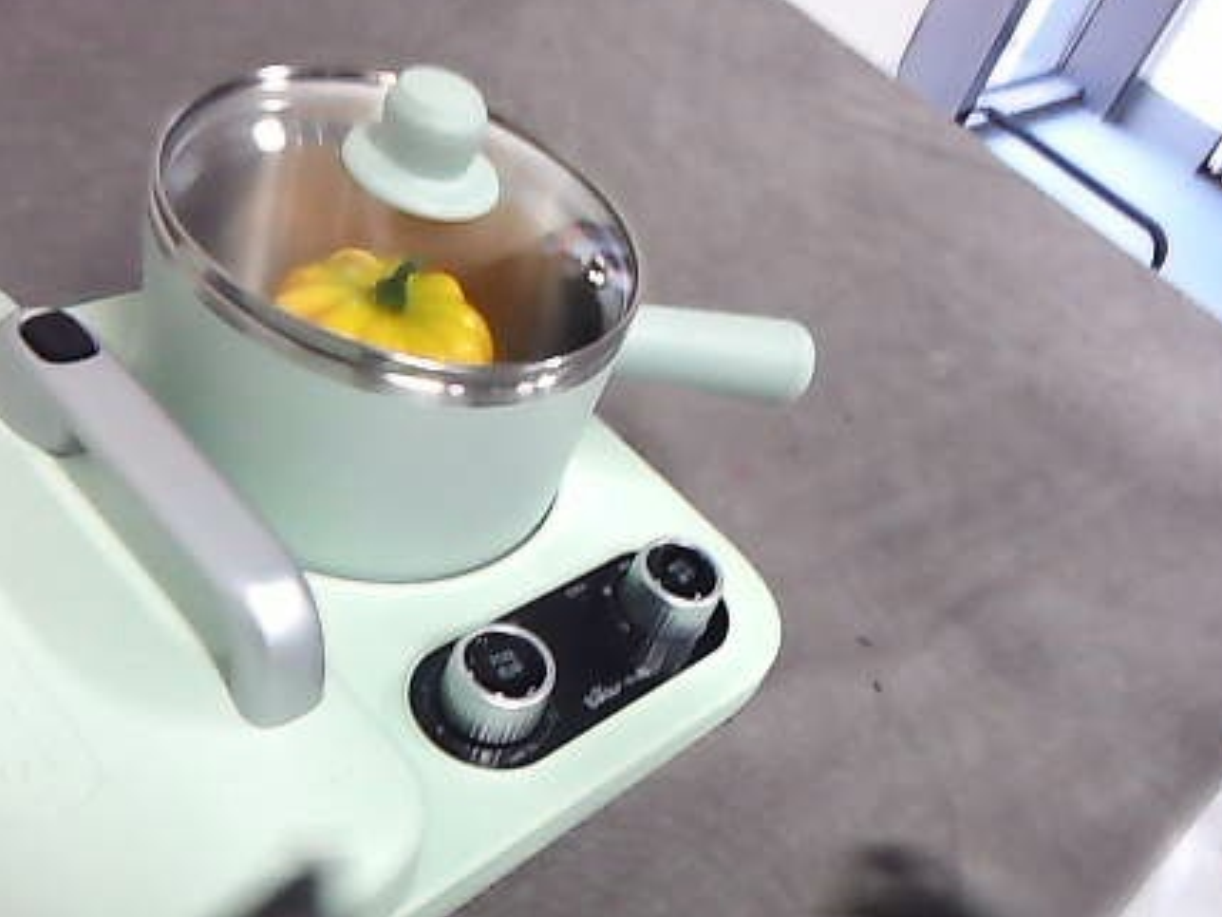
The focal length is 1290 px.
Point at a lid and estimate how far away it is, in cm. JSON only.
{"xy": [425, 180], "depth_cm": 38.9}
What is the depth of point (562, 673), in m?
0.42
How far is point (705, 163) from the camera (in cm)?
81.5
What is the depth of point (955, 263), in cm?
83.4
